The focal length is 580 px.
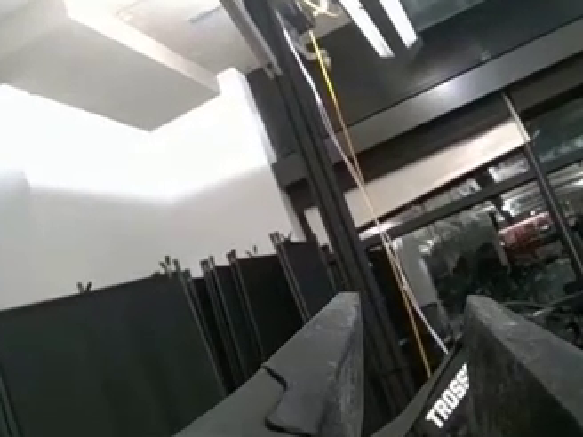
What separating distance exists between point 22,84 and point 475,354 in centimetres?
346.5

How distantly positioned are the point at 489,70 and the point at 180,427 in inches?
99.64

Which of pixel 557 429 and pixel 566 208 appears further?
pixel 566 208

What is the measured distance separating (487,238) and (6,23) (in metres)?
2.834

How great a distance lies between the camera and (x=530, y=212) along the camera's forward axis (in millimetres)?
3381

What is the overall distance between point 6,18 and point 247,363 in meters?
1.985

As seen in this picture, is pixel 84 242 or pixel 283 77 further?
pixel 84 242

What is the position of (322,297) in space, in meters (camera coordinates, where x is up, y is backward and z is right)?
(-0.414, -3.028, 0.172)

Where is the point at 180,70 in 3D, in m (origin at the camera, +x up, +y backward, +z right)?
(0.877, -3.496, -0.641)

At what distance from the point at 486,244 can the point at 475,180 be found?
1.328ft

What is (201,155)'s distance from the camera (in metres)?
3.699

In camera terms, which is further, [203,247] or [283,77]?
[203,247]

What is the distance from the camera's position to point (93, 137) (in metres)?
3.544

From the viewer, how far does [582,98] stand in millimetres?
3296

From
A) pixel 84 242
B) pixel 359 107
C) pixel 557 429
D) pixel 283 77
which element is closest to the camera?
pixel 557 429

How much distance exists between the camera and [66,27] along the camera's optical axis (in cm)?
284.4

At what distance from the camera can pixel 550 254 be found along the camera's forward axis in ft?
10.981

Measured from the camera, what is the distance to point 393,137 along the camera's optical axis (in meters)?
3.512

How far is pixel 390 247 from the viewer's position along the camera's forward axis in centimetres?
346.1

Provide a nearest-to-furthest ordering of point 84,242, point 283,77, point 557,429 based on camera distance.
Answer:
point 557,429, point 283,77, point 84,242

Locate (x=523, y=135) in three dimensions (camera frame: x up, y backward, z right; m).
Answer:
(0.498, -3.307, 1.395)

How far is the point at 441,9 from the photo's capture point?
3267mm

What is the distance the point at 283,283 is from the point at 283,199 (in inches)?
27.62
